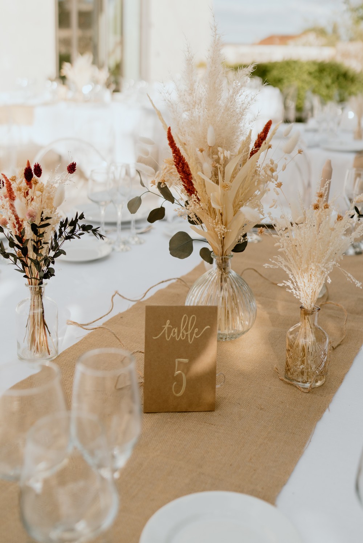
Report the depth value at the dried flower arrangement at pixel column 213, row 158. Roughly 119.6 centimeters
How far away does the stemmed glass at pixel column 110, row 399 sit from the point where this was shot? Roughly 85.5 centimeters
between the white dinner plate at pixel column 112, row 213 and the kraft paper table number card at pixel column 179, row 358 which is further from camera The white dinner plate
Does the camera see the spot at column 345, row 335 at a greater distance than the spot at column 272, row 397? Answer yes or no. Yes
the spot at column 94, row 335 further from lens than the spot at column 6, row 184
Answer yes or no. Yes
